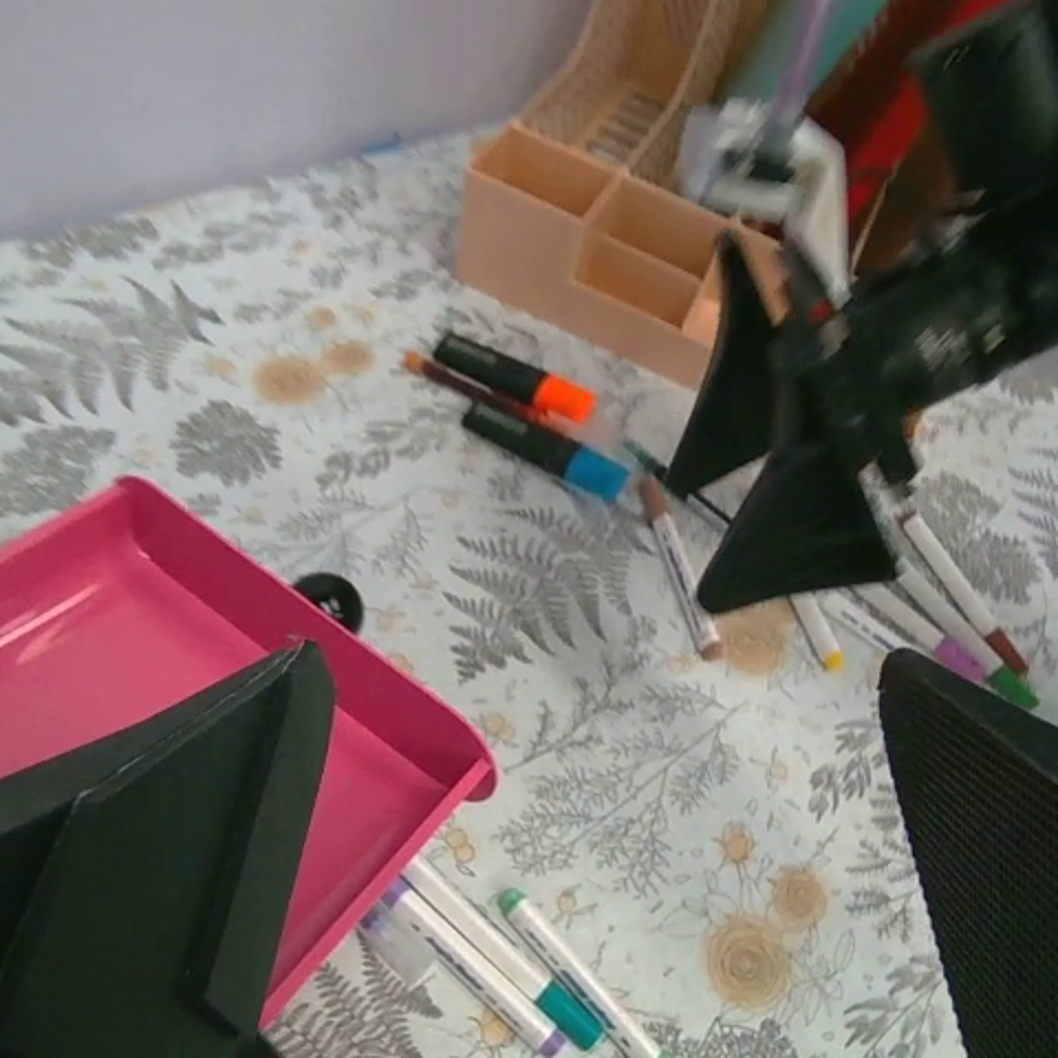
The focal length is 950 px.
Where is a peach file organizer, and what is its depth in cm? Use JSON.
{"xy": [585, 243], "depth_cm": 59.6}
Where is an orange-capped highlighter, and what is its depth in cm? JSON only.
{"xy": [527, 384], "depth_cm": 59.3}
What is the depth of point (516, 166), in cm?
63.4
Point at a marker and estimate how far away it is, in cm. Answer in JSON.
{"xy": [527, 975], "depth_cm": 40.4}
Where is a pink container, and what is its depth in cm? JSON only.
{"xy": [117, 607], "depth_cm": 35.1}
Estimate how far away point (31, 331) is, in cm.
55.2
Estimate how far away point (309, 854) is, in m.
0.312
